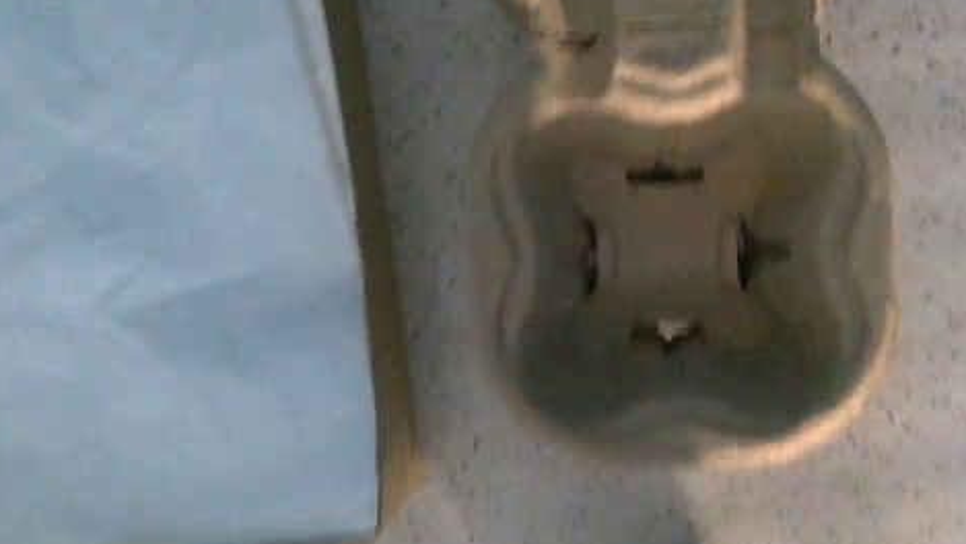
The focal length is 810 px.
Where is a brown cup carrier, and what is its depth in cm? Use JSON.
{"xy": [676, 273], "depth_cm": 24.0}
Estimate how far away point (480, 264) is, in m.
0.205
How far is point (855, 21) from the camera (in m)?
0.276
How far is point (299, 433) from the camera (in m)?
0.234
